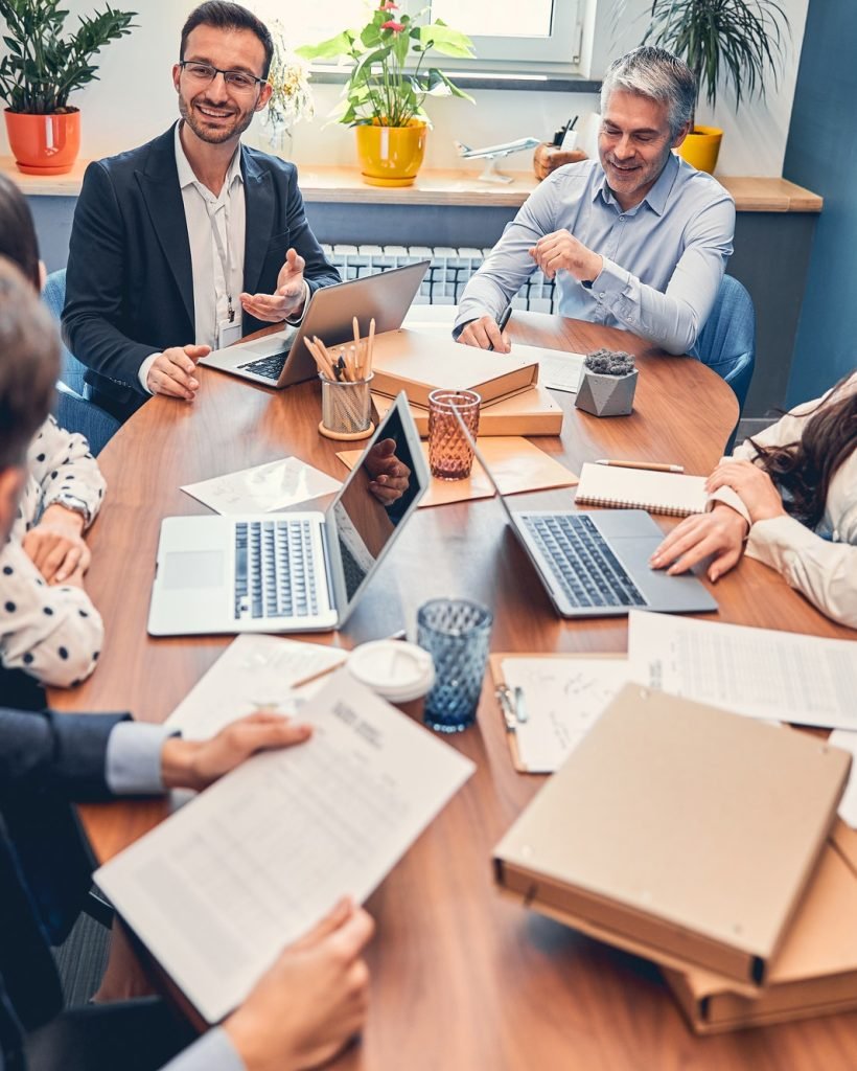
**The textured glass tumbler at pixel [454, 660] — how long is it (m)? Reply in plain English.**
The estimated length of the textured glass tumbler at pixel [454, 660] is 0.12 metres.

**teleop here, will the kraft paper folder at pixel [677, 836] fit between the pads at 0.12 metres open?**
No

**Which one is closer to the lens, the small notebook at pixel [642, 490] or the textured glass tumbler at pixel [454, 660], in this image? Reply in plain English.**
In the comparison between the small notebook at pixel [642, 490] and the textured glass tumbler at pixel [454, 660], the closer to the camera is the textured glass tumbler.

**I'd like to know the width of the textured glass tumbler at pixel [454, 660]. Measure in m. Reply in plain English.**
The estimated width of the textured glass tumbler at pixel [454, 660] is 0.06 metres.

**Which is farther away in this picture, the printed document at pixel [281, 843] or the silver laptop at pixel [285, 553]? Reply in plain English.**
Seen from the camera, of the printed document at pixel [281, 843] and the silver laptop at pixel [285, 553] the further one is the silver laptop.

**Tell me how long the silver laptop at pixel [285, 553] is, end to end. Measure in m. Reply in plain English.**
In the real world, the longest dimension of the silver laptop at pixel [285, 553] is about 0.33 metres.

